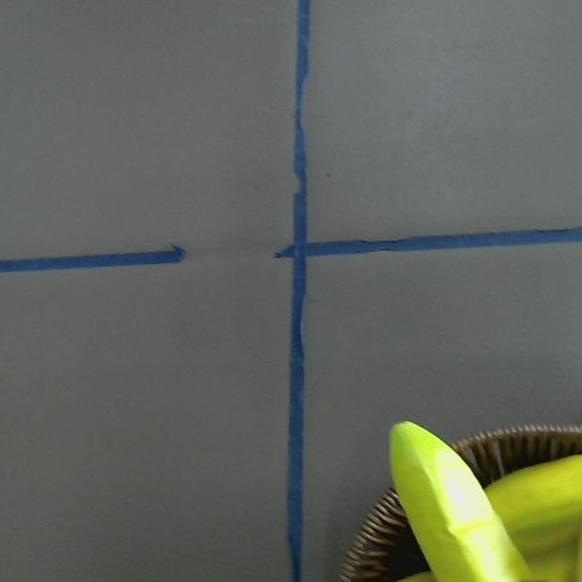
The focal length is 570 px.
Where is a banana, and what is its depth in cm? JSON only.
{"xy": [464, 541], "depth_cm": 25.8}
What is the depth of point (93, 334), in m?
0.427
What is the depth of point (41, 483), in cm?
40.5
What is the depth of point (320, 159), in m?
0.429
